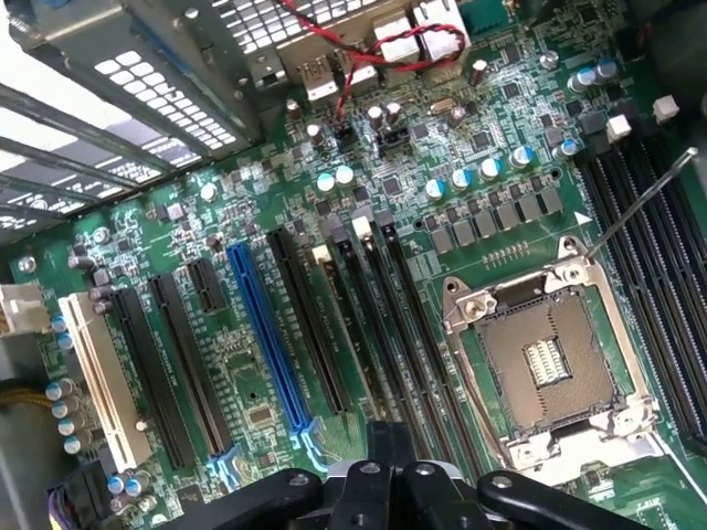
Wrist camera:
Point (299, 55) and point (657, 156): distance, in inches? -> 6.4in
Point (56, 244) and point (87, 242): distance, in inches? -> 0.6in
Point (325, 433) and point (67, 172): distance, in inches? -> 6.2in
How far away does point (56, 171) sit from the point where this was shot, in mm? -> 167mm
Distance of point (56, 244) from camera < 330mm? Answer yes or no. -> Yes
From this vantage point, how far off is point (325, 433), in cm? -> 20.8cm
